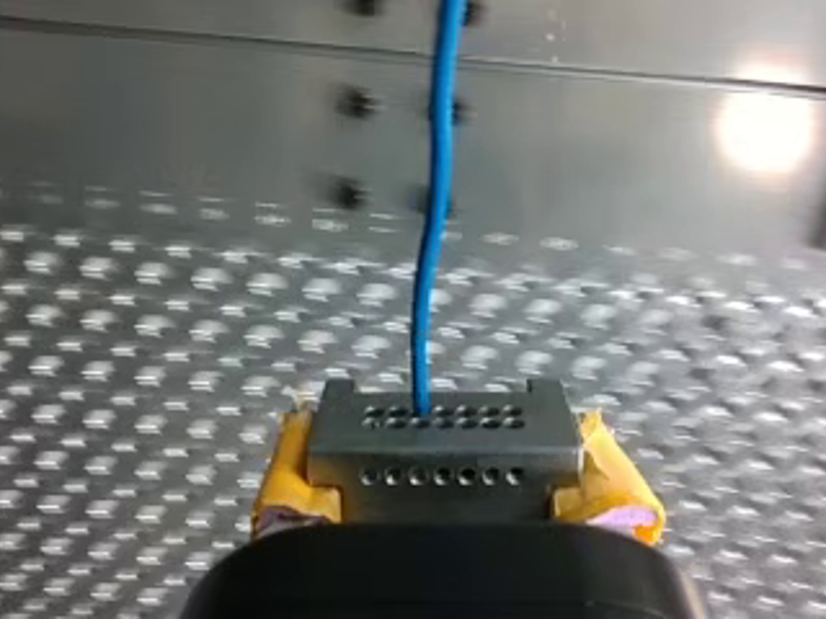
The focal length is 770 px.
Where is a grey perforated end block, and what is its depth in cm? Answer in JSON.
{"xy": [465, 462], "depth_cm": 11.6}
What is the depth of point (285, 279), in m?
0.276
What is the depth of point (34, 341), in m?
0.289
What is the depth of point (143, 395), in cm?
29.4
